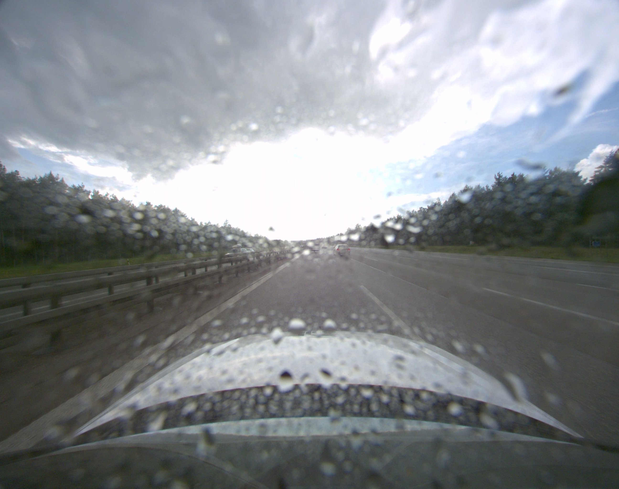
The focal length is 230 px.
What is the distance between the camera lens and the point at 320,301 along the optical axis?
6171mm

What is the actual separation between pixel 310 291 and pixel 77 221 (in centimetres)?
5677

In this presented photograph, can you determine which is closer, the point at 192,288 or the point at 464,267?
the point at 192,288

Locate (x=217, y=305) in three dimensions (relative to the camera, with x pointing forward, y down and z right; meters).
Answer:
(5.81, 1.55, -2.42)

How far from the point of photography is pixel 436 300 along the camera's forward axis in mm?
5990

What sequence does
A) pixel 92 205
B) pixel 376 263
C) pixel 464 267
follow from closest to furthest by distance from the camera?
1. pixel 464 267
2. pixel 376 263
3. pixel 92 205

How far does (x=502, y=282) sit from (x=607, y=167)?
42028 millimetres

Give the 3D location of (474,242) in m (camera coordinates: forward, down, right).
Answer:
(40.17, -0.05, 27.95)

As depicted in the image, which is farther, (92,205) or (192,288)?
(92,205)

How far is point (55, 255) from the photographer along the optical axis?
52.2m

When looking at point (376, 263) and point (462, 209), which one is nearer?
point (376, 263)

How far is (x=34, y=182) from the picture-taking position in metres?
39.7

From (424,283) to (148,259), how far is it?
56.6 metres

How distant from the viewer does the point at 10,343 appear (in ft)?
9.15

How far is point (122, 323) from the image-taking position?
4795mm

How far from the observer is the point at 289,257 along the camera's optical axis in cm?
2822

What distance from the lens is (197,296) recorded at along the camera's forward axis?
7.16 meters

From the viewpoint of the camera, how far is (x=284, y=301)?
6.27 m

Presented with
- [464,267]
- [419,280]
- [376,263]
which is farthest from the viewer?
[376,263]

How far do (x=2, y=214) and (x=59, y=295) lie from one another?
4791 cm

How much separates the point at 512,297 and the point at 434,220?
192 ft

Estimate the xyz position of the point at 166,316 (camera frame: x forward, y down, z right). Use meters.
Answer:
(5.15, 1.61, -3.26)

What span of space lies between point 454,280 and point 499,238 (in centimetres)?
3045
